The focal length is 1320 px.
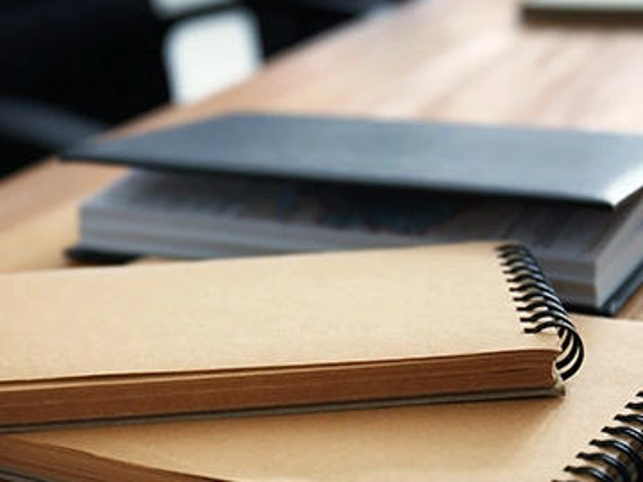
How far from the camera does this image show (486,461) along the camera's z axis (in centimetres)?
41

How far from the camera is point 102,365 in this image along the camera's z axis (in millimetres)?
449

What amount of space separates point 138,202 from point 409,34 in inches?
22.5

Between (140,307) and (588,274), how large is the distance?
184 millimetres

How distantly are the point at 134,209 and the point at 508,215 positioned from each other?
179 mm

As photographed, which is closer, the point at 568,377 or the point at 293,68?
the point at 568,377

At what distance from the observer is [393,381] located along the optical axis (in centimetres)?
44

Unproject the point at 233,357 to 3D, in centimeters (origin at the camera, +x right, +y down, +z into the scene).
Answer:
(-3, 4, 45)

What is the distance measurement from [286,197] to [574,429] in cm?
26

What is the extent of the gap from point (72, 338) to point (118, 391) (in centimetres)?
4

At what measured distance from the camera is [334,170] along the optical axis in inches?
23.4

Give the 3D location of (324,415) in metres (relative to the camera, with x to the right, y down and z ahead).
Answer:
(0.00, 0.06, 0.44)

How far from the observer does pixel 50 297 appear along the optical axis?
518 mm

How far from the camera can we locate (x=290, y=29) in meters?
1.72

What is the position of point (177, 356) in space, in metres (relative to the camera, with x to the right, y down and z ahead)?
(-0.05, 0.04, 0.45)

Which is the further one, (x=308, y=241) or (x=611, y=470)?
(x=308, y=241)

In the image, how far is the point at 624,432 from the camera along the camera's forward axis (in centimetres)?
42

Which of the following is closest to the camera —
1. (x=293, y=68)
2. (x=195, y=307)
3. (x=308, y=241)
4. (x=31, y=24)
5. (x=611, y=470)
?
(x=611, y=470)

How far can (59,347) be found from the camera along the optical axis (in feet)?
1.53

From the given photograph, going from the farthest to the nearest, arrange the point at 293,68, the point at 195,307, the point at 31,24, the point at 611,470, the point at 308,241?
1. the point at 31,24
2. the point at 293,68
3. the point at 308,241
4. the point at 195,307
5. the point at 611,470

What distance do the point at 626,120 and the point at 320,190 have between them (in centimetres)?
27

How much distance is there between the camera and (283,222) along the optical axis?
0.62 meters

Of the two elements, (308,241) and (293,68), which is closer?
(308,241)
